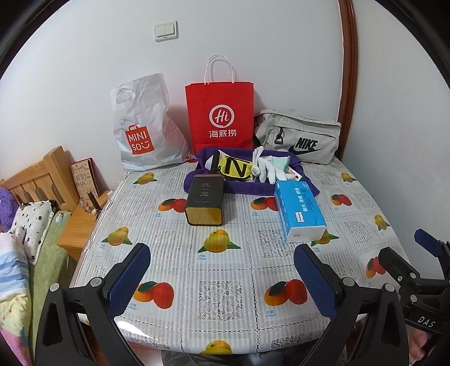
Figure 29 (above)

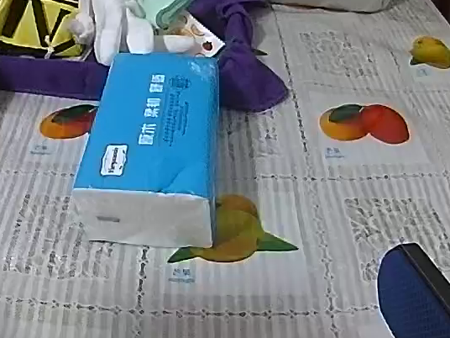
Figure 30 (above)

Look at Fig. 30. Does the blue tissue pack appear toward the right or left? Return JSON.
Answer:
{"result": "left"}
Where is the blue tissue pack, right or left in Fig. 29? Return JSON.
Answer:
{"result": "right"}
